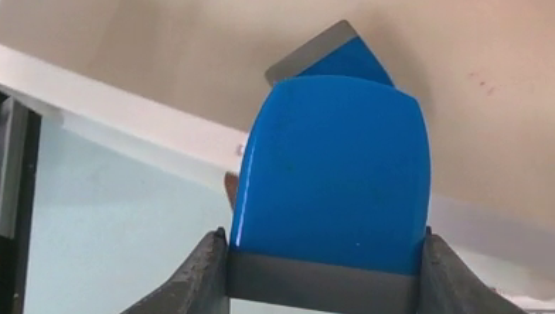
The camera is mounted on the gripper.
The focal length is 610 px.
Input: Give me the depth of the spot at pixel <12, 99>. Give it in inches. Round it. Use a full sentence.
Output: The estimated depth of the spot at pixel <12, 99> from the camera is 19 in.
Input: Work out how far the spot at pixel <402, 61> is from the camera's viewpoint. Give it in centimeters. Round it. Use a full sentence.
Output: The spot at pixel <402, 61> has a depth from the camera of 27 cm.
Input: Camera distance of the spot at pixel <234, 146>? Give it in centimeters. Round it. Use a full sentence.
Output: From where the picture was taken, the spot at pixel <234, 146> is about 21 cm away.
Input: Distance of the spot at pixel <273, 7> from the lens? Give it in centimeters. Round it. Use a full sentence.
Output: The spot at pixel <273, 7> sits 29 cm from the camera.
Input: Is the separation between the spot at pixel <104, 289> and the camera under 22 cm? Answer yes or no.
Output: no
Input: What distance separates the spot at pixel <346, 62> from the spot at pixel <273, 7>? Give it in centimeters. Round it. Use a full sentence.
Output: distance from the spot at pixel <346, 62> to the spot at pixel <273, 7> is roughly 6 cm
